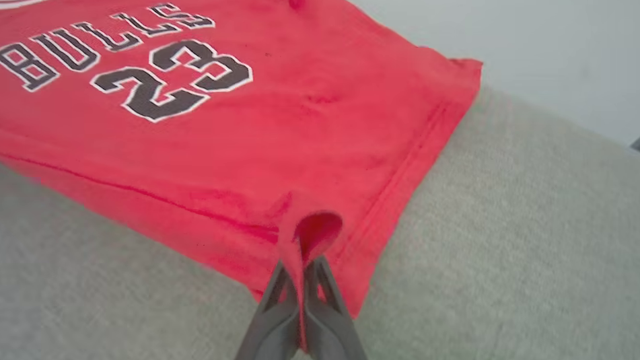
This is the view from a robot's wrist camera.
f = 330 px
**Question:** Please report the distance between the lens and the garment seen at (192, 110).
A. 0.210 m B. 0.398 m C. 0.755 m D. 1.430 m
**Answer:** A.

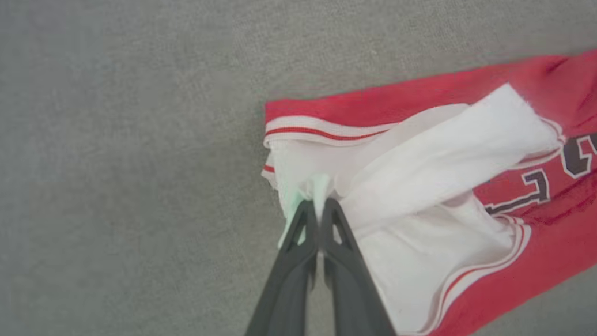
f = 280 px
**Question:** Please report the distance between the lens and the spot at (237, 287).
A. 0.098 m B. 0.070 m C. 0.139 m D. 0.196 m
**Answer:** D.

